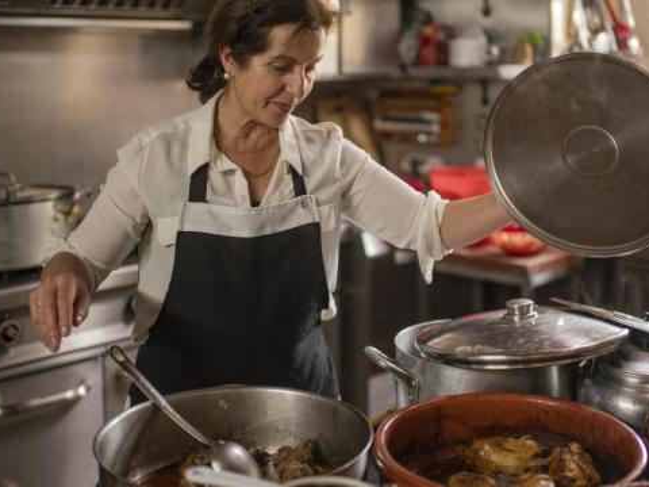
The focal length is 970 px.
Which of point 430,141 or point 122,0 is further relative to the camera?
point 430,141

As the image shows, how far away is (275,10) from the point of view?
181cm

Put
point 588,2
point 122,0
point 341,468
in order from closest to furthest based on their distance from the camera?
point 341,468 → point 122,0 → point 588,2

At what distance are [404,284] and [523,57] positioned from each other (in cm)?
109

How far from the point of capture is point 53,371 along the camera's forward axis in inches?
115

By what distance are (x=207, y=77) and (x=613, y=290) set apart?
2295mm

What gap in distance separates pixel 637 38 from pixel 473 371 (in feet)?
9.96

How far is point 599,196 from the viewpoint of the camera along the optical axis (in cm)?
151

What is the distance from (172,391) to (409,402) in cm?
67

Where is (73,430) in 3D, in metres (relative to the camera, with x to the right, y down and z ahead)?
(-0.77, 0.57, 2.98)

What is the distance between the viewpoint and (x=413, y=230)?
6.60ft

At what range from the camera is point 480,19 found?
434 cm

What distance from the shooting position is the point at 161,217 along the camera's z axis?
194 cm

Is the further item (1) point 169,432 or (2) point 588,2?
(2) point 588,2

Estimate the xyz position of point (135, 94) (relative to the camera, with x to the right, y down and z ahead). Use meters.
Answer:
(-0.73, -0.57, 3.75)

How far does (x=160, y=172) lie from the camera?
1923 millimetres

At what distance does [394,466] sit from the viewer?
1.19 m

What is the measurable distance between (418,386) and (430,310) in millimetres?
2524

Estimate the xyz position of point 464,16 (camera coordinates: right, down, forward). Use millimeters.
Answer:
(633, -1025, 4405)

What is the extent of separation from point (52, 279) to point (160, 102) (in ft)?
7.25

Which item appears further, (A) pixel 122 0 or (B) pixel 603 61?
(A) pixel 122 0

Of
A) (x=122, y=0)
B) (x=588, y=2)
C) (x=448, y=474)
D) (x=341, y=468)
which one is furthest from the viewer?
(x=588, y=2)

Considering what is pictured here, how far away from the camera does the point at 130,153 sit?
1.93 meters
